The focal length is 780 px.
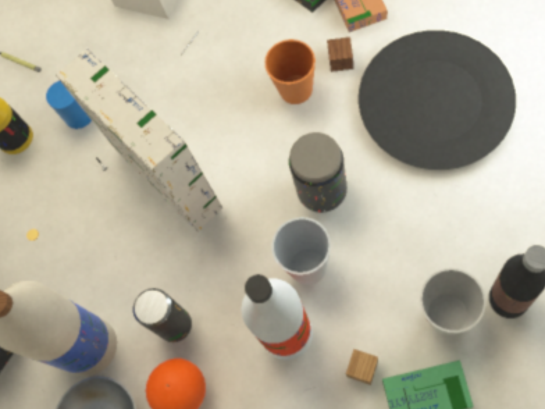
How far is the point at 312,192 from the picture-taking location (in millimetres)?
1138

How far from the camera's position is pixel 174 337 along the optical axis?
1.154 m

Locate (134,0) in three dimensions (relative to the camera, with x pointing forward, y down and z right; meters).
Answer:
(1.362, -0.358, -0.243)

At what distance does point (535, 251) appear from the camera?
36.64 inches

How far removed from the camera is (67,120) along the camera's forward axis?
1.302 m

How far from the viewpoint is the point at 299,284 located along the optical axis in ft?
3.916

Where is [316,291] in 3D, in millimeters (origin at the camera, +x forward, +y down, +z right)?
(1187, 131, 67)

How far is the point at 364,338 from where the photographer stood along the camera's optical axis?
1.154 m

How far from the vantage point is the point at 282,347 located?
105.1 centimetres

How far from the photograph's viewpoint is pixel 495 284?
107.6 centimetres

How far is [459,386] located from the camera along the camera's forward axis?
42.93 inches

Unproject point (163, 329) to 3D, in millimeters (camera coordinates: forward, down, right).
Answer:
(1093, 171, -149)
